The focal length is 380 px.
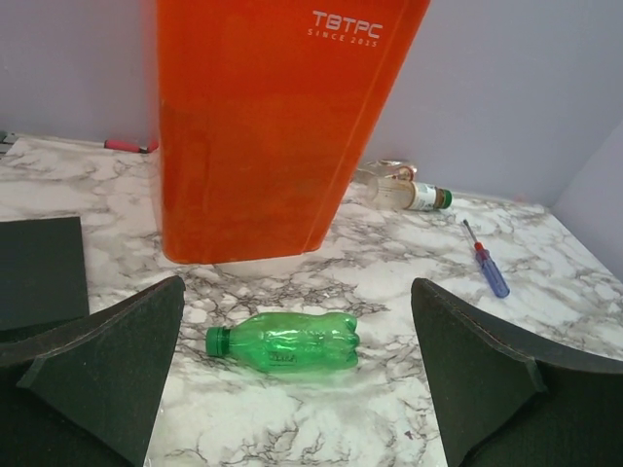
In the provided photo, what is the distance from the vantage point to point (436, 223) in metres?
0.744

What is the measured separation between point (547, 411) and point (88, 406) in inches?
3.72

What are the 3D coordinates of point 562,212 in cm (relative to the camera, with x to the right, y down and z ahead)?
(61.7, -6.4, 94.2)

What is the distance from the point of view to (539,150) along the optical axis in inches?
33.13

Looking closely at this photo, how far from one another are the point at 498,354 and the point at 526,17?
2.512ft

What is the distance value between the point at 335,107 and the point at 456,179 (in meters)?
0.542

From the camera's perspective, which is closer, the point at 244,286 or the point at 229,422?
the point at 229,422

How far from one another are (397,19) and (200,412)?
1.382ft

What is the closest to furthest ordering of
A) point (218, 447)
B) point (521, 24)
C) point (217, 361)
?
point (218, 447) → point (217, 361) → point (521, 24)

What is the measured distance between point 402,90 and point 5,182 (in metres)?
0.646

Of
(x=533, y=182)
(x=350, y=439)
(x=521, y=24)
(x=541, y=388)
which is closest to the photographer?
(x=541, y=388)

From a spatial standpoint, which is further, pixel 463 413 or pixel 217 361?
pixel 217 361

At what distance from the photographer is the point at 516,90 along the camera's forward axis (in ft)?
2.417

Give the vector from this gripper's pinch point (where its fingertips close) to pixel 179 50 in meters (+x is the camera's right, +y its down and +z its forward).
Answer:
(-0.107, -0.178, 0.170)

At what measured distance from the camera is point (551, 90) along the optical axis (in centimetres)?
74.7

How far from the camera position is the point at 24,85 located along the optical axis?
581 mm

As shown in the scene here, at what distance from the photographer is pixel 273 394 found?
1.293 ft

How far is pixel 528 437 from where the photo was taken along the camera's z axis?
70 millimetres

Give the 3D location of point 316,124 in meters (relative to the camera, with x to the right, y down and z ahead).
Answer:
(0.002, -0.124, 0.415)

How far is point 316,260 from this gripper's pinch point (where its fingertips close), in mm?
420

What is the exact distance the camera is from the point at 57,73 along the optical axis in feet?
1.902

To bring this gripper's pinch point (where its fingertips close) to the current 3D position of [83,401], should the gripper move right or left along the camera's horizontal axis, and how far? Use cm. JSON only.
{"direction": "left", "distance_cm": 4.5}

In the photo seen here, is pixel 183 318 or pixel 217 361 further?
pixel 183 318

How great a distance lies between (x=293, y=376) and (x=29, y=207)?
41.1 centimetres

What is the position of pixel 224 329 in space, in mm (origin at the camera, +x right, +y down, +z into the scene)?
(-96, 97, 404)

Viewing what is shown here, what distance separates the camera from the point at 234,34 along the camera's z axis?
320 mm

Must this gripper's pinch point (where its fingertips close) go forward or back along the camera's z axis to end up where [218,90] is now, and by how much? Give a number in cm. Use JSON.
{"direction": "forward", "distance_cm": 20.1}
